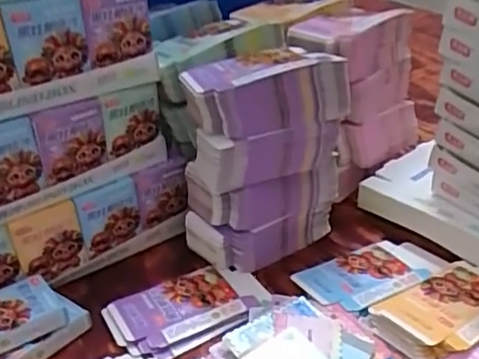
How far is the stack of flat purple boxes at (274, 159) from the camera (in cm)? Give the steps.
Edge pixels: (265, 50), (263, 267)
True size ≈ 22.9 cm
Size in the image = √((265 − 263)² + (267 − 50)²) = 217 px
Focal length ≈ 600 px
Depth = focal length × true size ÷ size in the image = 600 × 22.9 ÷ 217 = 63.3 cm
